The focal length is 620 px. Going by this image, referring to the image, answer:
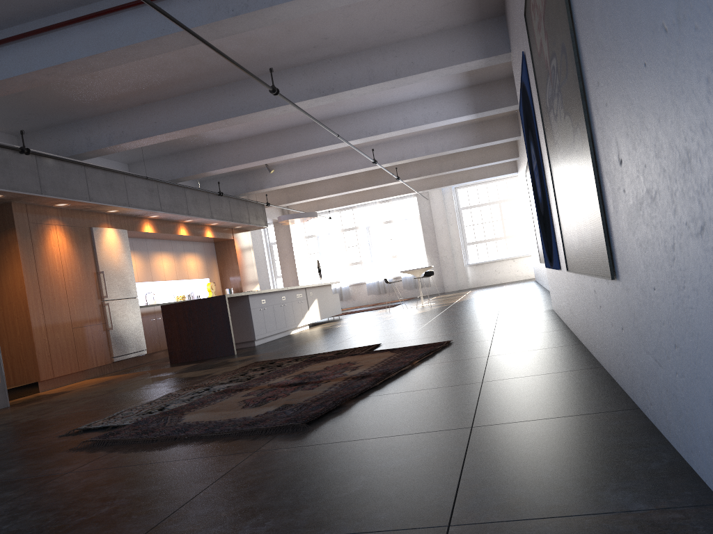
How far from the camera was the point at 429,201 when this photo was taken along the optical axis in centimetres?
2273

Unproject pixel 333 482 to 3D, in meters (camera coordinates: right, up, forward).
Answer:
(-0.19, -0.79, 2.41)

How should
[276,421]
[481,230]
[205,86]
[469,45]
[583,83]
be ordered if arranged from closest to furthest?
[583,83], [276,421], [469,45], [205,86], [481,230]

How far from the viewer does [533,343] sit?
5.35 m

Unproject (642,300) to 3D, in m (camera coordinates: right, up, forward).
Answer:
(0.97, -0.07, 2.29)

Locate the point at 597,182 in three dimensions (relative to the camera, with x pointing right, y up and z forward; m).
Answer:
(0.96, 0.44, 2.78)

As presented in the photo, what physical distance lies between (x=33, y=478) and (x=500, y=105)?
961cm

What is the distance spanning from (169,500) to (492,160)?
1530 cm

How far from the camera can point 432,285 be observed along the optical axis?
22.8 m

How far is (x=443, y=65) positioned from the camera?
833 centimetres

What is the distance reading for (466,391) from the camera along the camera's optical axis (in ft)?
12.3

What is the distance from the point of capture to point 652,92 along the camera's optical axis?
1.70m

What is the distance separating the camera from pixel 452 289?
74.0 ft

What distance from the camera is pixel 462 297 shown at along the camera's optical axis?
1609 cm

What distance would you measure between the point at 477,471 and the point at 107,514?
4.90 ft

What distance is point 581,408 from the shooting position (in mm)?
2907

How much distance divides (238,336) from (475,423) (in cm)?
847

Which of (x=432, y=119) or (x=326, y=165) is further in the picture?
(x=326, y=165)

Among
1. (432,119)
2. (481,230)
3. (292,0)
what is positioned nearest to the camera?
(292,0)

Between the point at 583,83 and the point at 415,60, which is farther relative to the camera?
the point at 415,60

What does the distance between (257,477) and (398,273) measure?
20585 millimetres

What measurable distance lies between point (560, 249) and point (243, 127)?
7.51 m

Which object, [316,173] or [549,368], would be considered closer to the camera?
[549,368]
